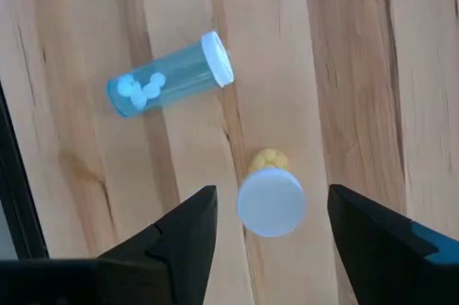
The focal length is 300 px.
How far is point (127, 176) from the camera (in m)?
0.179
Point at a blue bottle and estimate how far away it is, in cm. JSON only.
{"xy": [170, 74], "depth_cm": 15.7}
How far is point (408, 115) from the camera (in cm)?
16.2
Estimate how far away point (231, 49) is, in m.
0.162
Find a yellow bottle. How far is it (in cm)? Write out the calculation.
Position in the image: (270, 208)
Edge pixels: (238, 209), (297, 180)
Apparent span = sqrt((297 - 238)^2 + (209 - 180)^2) = 66 px
Physical span ≈ 2.5 cm
Depth = focal length * physical span / apparent span = 300 * 2.5 / 66 = 11.4 cm
